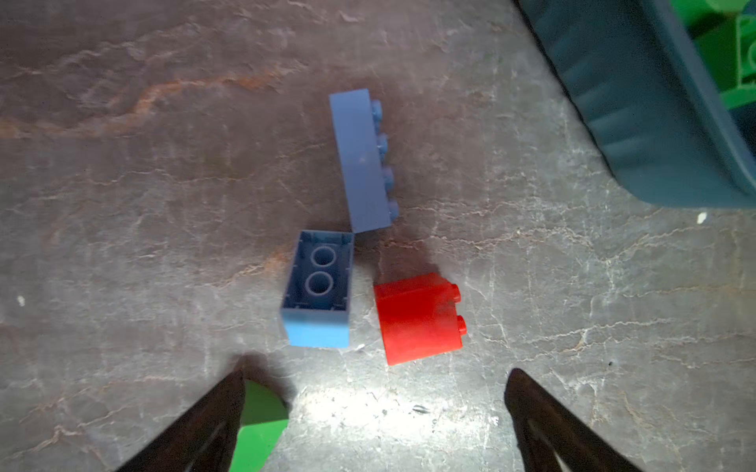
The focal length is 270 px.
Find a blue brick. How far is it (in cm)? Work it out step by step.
Position in the image: (316, 297)
Edge pixels: (287, 287), (349, 290)
Apparent size = √((349 − 287)² + (290 − 287)²) = 62 px
Actual size ≈ 3.0 cm
Depth = focal length × actual size / apparent size = 270 × 3.0 / 62 = 13.1 cm
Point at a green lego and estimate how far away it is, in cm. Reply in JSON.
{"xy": [264, 421], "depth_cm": 13.5}
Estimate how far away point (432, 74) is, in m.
0.162
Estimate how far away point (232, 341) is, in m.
0.157
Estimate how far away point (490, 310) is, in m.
0.166
